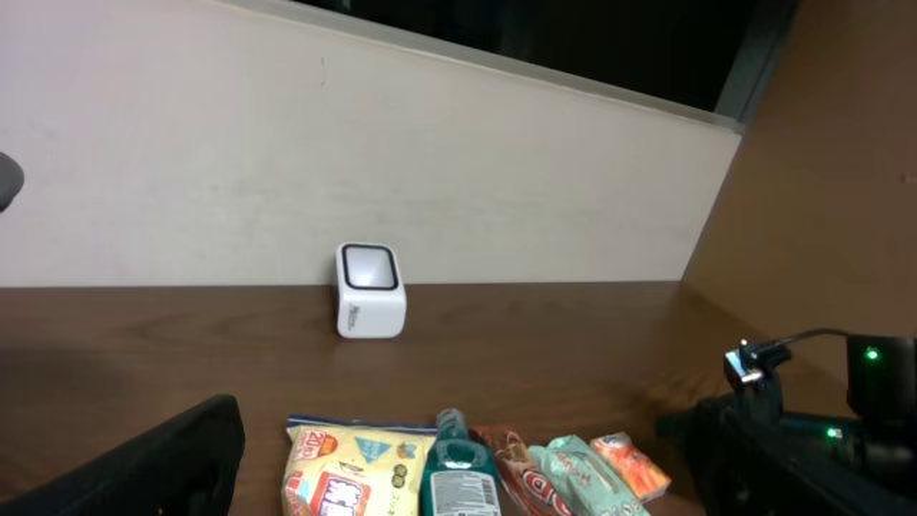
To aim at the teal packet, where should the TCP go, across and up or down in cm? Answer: right: 12.7, then down: 31.9
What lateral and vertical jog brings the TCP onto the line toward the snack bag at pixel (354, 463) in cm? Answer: left: 8.7, then down: 24.4
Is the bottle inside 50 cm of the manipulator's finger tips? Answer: yes
